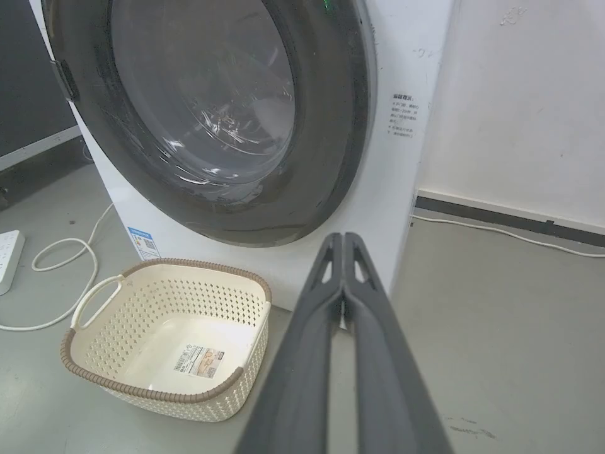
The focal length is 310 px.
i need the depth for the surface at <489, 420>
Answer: 0.500 m
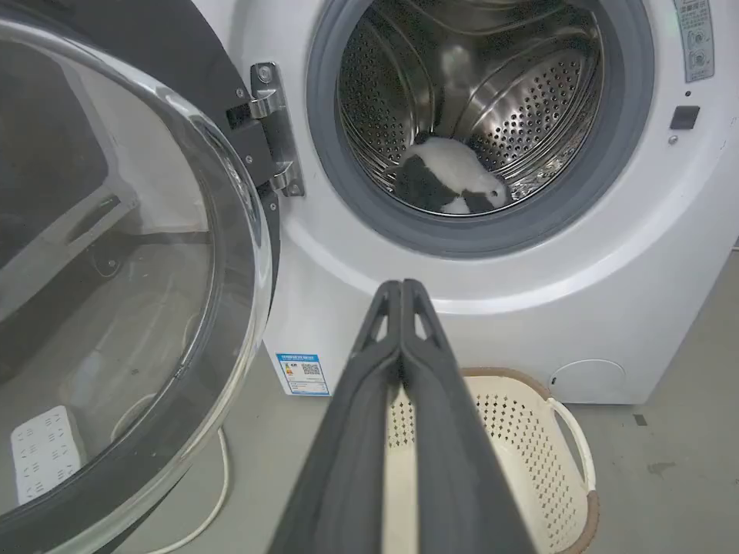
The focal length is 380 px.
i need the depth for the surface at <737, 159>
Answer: 0.321 m
